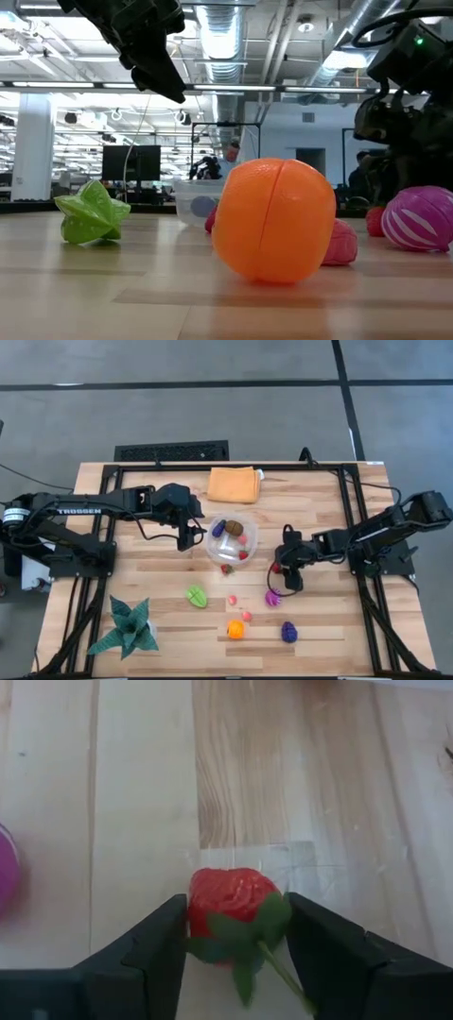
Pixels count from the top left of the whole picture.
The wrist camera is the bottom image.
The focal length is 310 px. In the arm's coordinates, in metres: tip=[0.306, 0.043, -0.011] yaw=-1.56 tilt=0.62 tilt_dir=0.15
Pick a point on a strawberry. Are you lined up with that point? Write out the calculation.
Strawberry: at (233, 907)
Spot straight below the gripper: (237, 904)
Gap right in the picture ≈ -0.001 m
Gap up in the picture ≈ -0.002 m
Picture right, in the arm's axes = (cos(yaw), sin(yaw)) = (cos(-1.56), sin(-1.56)) = (0.011, -1.000)
Picture up, in the arm's axes = (-sin(yaw), cos(yaw)) = (1.000, 0.011)
Move = gap right × picture right + gap up × picture up = -0.001 × (0.011, -1.000) + (-0.002) × (1.000, 0.011) = (-0.002, 0.001) m
Target = tip + move = (0.306, 0.043) + (-0.002, 0.001) = (0.304, 0.044) m
Distance to move = √((-0.002)² + 0.001²) = 0.002 m
Lined up (within 0.02 m)? 0.002 < 0.02, so yes
